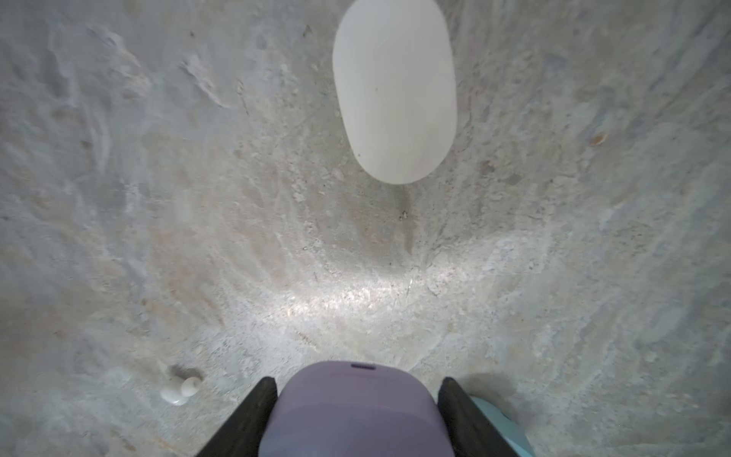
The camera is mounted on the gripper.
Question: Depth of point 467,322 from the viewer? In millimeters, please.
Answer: 146mm or so.

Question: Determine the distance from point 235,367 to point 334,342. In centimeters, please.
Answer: The distance is about 8.0cm.

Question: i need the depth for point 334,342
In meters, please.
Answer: About 0.165m from the camera.

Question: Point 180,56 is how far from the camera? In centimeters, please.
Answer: Looks like 11.8cm.

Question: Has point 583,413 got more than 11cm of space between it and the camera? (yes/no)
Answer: Yes

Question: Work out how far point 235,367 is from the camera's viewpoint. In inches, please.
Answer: About 7.3in.

